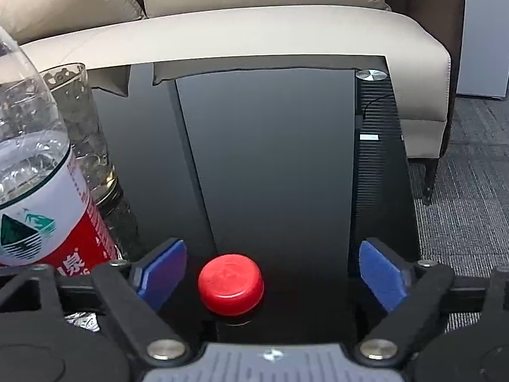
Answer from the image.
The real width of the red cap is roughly 3.6 cm.
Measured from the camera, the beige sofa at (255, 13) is 94.6 cm away.
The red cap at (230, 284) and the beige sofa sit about 89.6 cm from each other.
